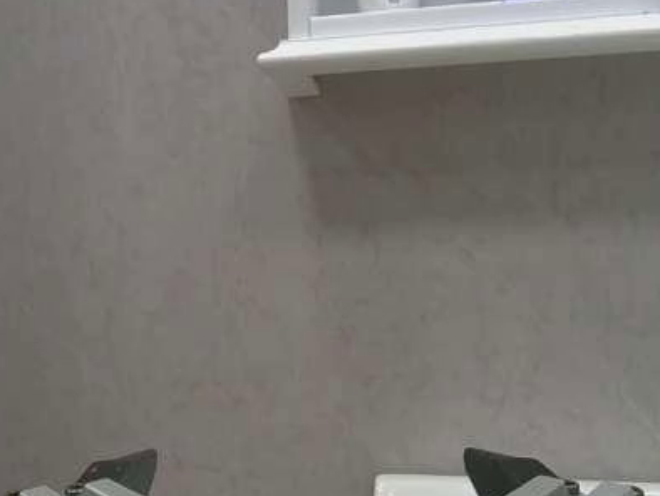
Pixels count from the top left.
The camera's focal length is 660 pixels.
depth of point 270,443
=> 25.5 in
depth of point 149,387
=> 25.9 in
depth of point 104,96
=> 25.6 in
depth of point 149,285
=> 25.7 in
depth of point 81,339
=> 26.1 in
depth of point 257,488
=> 25.6 in
